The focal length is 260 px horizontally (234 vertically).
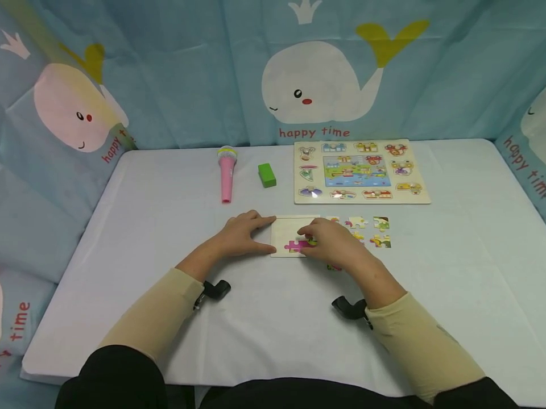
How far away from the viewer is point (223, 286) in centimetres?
49.8

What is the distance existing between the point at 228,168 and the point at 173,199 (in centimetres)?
16.4

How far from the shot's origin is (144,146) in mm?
758

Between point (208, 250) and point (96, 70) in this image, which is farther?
point (96, 70)

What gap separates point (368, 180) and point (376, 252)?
0.20m

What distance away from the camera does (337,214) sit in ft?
1.97

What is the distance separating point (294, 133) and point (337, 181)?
190 millimetres

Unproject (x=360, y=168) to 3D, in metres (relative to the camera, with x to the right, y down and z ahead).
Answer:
(0.219, -0.099, 0.671)

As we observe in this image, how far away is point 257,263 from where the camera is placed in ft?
1.78

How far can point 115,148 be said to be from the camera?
2.384 ft

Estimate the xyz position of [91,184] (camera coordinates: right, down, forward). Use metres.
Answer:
(-0.459, -0.057, 0.650)

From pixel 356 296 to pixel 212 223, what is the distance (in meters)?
0.35

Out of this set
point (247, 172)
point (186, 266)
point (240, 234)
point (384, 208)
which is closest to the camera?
point (186, 266)

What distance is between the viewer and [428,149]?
2.289 ft

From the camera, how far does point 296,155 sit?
0.71 m

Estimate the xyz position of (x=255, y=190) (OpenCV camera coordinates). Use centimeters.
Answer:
(-4.5, -3.8, 65.6)

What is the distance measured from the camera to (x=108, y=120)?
0.70 meters

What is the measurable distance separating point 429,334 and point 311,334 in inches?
7.13

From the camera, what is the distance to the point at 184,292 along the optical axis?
16.27 inches

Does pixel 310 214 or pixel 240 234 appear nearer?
pixel 240 234

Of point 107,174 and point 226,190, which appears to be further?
point 107,174

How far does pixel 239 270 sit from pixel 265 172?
268mm

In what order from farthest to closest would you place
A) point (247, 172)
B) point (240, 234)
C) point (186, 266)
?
1. point (247, 172)
2. point (240, 234)
3. point (186, 266)
